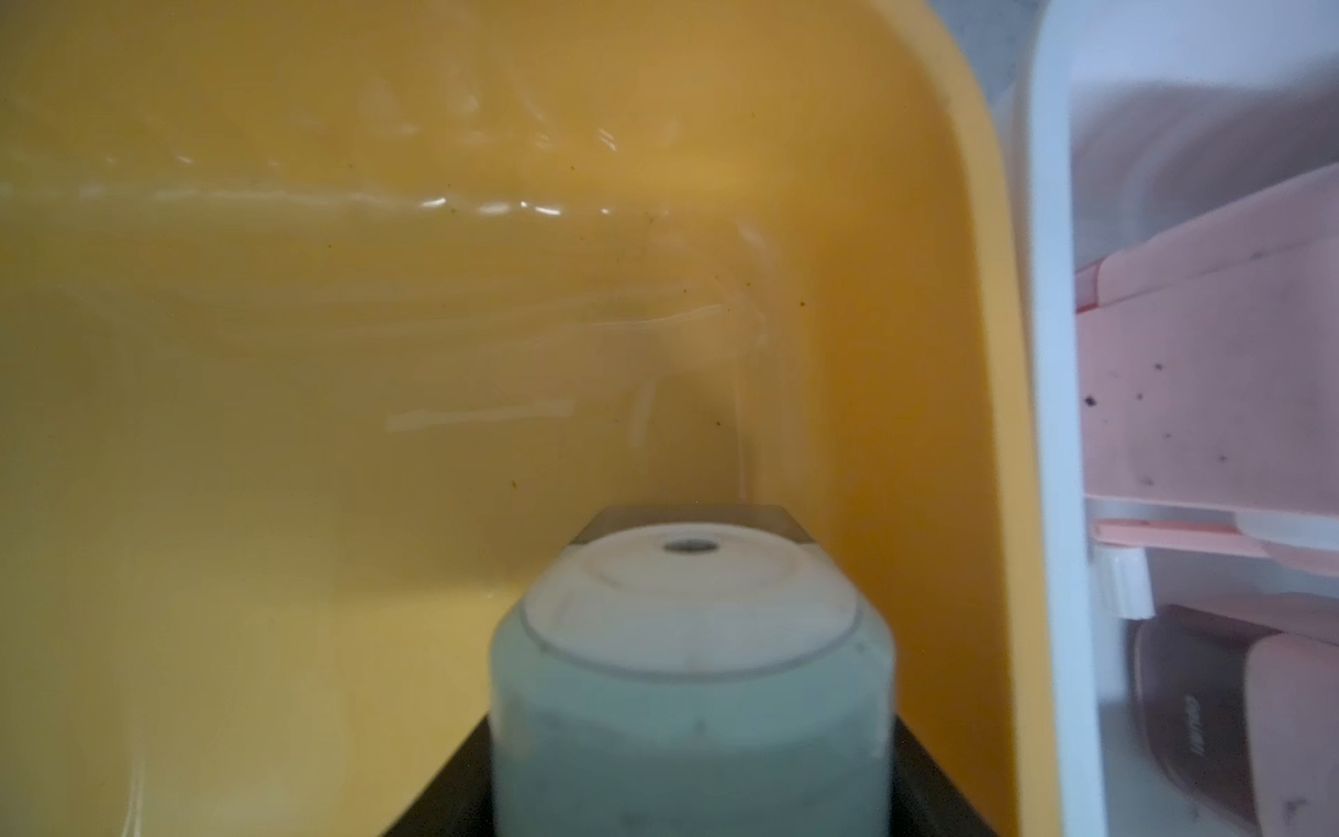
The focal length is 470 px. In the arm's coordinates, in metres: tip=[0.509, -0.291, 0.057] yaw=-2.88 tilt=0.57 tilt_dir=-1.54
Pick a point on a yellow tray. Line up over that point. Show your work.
Yellow tray: pixel (439, 274)
Spot straight below the gripper: (664, 623)
Error right in the picture ~ -0.065 m
Error up in the picture ~ 0.095 m
Picture right, in the arm's axes = (cos(yaw), sin(yaw)) = (cos(-2.88), sin(-2.88)) = (-0.966, -0.259)
Picture up, in the arm's axes = (-sin(yaw), cos(yaw)) = (0.259, -0.966)
Move = error right * picture right + error up * picture up = -0.065 * (-0.966, -0.259) + 0.095 * (0.259, -0.966) = (0.087, -0.075) m
New position = tip + move = (0.509, -0.291) + (0.087, -0.075) = (0.596, -0.366) m
Length of the move = sqrt(0.087**2 + (-0.075)**2) = 0.115 m
Already lined up (within 0.02 m)? 0.115 >= 0.02, so no
